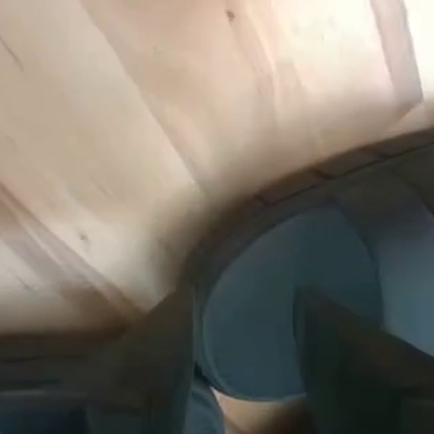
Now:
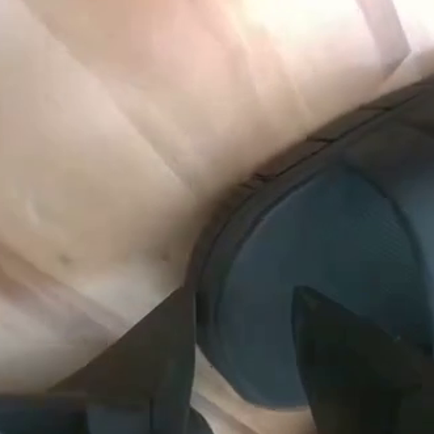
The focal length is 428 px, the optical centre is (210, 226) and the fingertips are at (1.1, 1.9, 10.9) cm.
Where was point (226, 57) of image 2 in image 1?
[255, 81]
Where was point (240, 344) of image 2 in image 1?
[220, 340]
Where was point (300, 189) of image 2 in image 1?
[292, 220]
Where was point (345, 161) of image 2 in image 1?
[336, 201]
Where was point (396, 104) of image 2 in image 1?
[394, 153]
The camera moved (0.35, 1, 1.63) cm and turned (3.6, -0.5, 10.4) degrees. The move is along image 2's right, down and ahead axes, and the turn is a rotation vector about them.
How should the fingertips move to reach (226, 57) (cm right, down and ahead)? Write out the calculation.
Match in image 1: (255, 81)
Lens distortion: small
Without the rotation = (255, 81) rotated by (-3.6, 0.5, -10.4) degrees = (234, 104)
Shift in y = 104 - 57 = 47 px
Pixels from centre = 104 - 226 = -122 px
Depth = (focal length · move down - pixels from centre · move ahead) / shift = (428 · 1 - (-122) · 1.63) / 47 = (428 - (-198.86)) / 47 = 626.86 / 47 = 13.3 cm
Right of the camera = (x - centre x) · depth / focal length = (226 - 210) · 13.3 / 428 = 0.5 cm
Down from the camera = (y - centre y) · depth / focal length = (57 - 226) · 13.3 / 428 = -5.3 cm
From the fingertips = (right, down, depth) - fingertips = (0.5, -5.3, 13.3) - (1.1, 1.9, 10.9) = (-0.6, -7.2, 2.4) cm
Would closing now pinch that exact spot? no
